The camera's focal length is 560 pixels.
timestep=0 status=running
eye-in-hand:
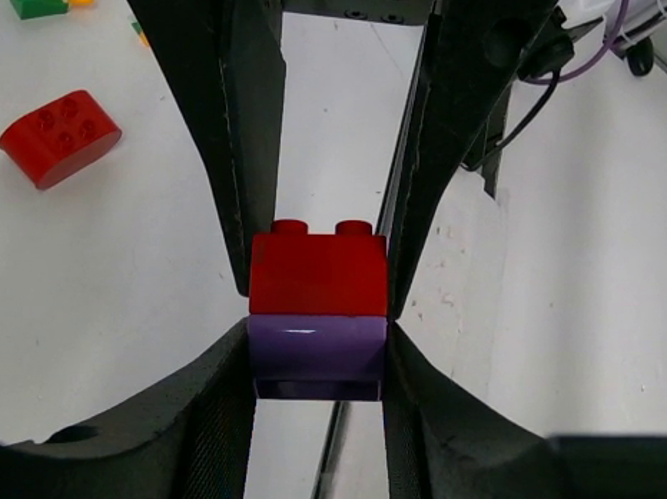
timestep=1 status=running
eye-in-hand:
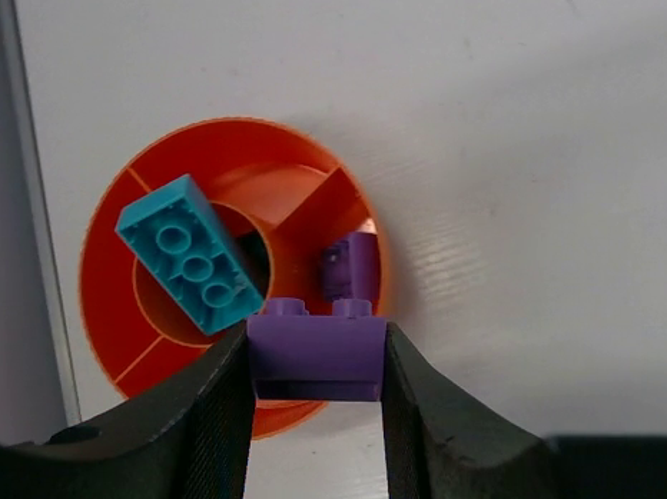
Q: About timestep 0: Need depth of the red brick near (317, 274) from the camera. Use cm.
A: about 12.7 cm
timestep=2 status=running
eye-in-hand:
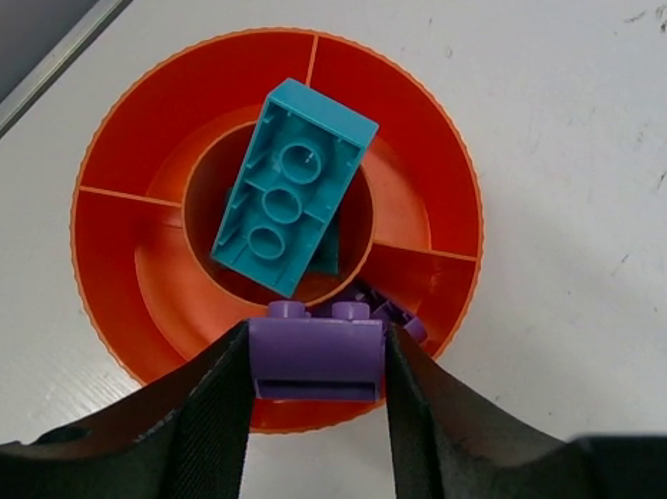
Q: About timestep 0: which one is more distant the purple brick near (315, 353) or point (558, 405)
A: point (558, 405)
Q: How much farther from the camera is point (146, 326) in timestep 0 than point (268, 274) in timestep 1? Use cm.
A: 9.4 cm
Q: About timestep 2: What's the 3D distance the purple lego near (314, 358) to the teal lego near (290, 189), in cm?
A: about 5.5 cm
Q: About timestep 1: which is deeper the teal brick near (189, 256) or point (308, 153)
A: point (308, 153)
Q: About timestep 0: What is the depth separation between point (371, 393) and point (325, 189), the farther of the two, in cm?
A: about 32.6 cm
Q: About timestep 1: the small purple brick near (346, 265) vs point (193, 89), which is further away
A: point (193, 89)
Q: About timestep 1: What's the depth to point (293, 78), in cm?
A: about 36.7 cm
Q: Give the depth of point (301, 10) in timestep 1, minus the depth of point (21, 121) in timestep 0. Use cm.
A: 5.6 cm
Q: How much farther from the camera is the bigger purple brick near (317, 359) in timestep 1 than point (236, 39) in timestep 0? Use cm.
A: 2.4 cm
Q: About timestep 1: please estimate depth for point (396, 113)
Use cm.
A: about 34.7 cm
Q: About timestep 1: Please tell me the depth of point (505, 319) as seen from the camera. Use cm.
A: about 31.4 cm
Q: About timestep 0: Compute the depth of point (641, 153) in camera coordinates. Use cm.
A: about 75.7 cm
